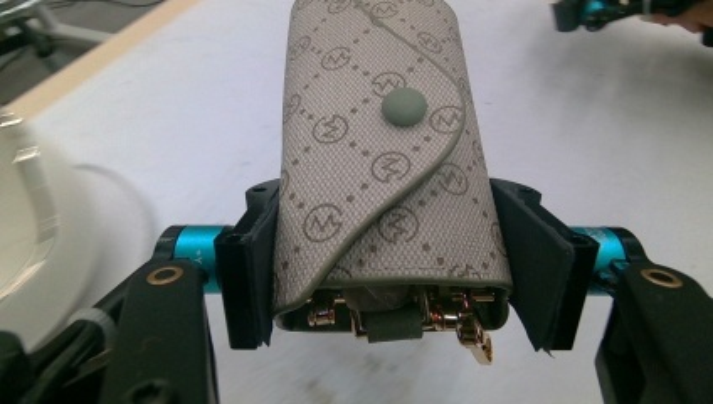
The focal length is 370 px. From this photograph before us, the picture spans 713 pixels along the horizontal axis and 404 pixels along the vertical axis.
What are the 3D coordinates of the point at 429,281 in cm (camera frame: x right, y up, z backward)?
(1.7, -1.8, -8.3)

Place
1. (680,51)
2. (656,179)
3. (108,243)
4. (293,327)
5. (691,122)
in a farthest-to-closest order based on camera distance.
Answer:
(680,51) > (691,122) > (656,179) > (108,243) > (293,327)

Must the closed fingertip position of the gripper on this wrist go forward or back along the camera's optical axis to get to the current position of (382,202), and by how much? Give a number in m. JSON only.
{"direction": "back", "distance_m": 0.026}

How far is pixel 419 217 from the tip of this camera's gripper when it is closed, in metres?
0.025

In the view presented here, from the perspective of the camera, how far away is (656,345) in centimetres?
5.6

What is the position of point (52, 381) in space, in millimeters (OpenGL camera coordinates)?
(-47, -28, -57)

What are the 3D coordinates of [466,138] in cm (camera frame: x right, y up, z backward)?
(3.1, 1.7, -10.0)

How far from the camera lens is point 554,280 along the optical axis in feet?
0.250

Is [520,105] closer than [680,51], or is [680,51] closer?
[520,105]

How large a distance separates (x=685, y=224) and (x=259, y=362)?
0.267m

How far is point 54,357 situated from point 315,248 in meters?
0.050

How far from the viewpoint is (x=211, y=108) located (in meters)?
0.295

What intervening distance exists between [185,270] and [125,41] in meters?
0.393

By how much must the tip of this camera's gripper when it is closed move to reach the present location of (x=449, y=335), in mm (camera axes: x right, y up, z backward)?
(38, -63, -74)

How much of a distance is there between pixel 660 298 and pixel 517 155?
0.732 ft

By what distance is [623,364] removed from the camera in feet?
0.226

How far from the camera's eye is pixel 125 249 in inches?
8.27

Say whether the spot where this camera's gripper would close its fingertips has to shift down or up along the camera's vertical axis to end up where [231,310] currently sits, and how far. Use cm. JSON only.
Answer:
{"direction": "down", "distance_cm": 1.7}

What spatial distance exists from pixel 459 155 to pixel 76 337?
91mm

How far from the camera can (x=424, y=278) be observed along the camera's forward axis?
83mm

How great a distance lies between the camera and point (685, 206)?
23.5 cm

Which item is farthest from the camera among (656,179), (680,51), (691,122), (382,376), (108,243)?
(680,51)

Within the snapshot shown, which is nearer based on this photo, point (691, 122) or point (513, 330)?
point (513, 330)

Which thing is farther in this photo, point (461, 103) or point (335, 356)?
point (335, 356)

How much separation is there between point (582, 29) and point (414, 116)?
0.384 meters

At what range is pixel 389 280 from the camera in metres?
0.083

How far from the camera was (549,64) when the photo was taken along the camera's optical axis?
1.108 feet
